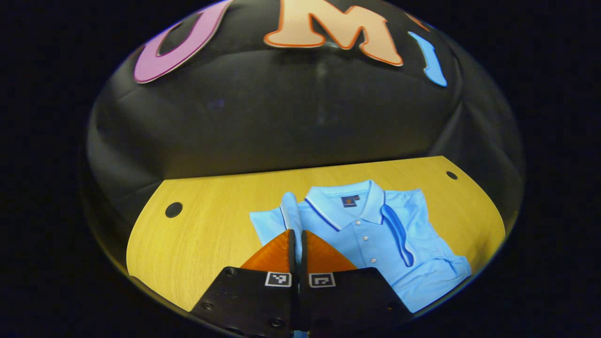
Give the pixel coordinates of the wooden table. (202, 235)
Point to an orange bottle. I can't answer that: there isn't an orange bottle in the photo.
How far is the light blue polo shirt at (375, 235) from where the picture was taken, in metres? about 0.195 m
